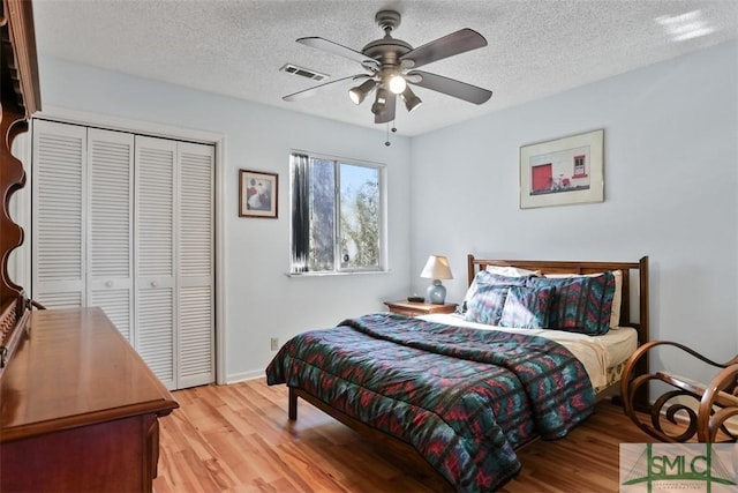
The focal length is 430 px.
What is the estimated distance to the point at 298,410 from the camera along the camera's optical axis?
3.18m

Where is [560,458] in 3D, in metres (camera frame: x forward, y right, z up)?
(2.43, 1.08, -1.19)

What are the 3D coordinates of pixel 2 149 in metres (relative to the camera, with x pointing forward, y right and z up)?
(1.62, -1.38, 0.36)

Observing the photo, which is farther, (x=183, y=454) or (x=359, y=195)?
(x=359, y=195)

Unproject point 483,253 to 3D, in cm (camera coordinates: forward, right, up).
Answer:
(438, 116, -7)

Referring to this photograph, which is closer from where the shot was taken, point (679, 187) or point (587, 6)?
point (587, 6)

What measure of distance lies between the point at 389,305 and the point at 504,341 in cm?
212

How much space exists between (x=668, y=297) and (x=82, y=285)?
4285 millimetres

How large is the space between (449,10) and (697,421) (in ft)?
8.10

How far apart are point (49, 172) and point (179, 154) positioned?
3.00 ft

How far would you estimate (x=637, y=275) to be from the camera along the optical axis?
3287 millimetres

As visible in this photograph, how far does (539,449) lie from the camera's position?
8.34 ft

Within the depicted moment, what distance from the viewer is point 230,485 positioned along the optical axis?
7.16ft

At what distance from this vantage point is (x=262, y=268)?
4.02 meters

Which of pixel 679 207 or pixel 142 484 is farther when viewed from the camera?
pixel 679 207

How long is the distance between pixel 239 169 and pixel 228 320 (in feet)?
4.44

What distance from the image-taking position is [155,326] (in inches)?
138

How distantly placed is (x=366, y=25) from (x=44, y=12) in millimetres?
1834

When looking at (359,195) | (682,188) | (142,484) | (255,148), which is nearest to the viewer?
(142,484)

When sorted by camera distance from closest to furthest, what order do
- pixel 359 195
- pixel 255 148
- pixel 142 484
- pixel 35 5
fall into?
pixel 142 484
pixel 35 5
pixel 255 148
pixel 359 195

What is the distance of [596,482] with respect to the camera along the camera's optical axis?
218 cm

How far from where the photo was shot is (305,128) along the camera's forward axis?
4.33m

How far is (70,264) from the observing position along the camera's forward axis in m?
3.15
